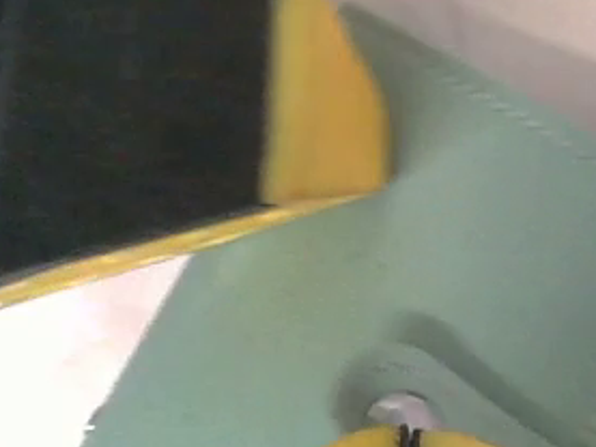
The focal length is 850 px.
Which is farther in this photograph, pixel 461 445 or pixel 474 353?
pixel 474 353

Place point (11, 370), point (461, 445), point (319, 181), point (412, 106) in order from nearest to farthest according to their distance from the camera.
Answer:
point (461, 445) < point (319, 181) < point (412, 106) < point (11, 370)

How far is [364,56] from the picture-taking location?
0.476 feet

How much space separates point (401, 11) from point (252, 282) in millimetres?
56

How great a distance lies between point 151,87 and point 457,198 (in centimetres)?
5.0

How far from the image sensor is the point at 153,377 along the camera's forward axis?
15.3 cm

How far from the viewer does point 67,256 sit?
90 mm

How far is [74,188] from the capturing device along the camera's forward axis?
91 mm

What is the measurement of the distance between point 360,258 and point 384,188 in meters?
0.012

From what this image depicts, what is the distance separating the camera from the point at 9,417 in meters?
0.184

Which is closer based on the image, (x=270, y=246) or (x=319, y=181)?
(x=319, y=181)

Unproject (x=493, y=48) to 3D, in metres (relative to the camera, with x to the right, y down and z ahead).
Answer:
(0.035, -0.031, 0.146)

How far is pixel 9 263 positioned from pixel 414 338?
59mm

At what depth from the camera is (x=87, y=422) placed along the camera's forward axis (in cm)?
17.6

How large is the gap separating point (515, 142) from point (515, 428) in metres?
0.041

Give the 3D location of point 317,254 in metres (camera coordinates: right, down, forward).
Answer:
(0.003, 0.005, 0.137)

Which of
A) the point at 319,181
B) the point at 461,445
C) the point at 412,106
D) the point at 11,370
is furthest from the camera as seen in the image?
the point at 11,370

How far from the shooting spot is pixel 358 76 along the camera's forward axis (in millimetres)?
127

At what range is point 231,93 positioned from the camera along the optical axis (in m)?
0.102

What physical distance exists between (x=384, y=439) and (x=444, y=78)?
64 mm

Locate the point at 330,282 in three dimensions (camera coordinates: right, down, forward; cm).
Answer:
(0.5, 0.9, 13.3)

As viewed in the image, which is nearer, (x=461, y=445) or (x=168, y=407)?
(x=461, y=445)

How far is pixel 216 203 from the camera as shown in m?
0.099
